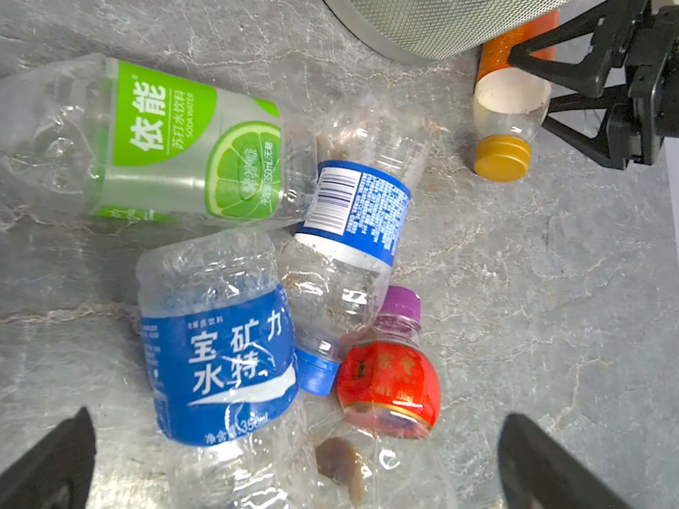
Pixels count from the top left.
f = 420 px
In a coordinate system for this image where y increases upward, would the loose bottles at (222, 353) get a higher y value than the orange bottle at (512, 93)?
(A) yes
(B) no

(B)

If I slice the image with a vertical cut through the gripper, which piece, left or right, would not contain the orange bottle at (512, 93)?
(A) left
(B) right

(A)

Counting items across the picture from one side, which side, left or right, should you count from for the orange bottle at (512, 93) to be counted after the loose bottles at (222, 353)?
(A) right
(B) left

(B)

Using a heat-style depth colormap where near is light and far is dark, would the loose bottles at (222, 353) or the orange bottle at (512, 93) be the lighter patch? Pick the orange bottle at (512, 93) or the loose bottles at (222, 353).
(A) the loose bottles
(B) the orange bottle

(A)

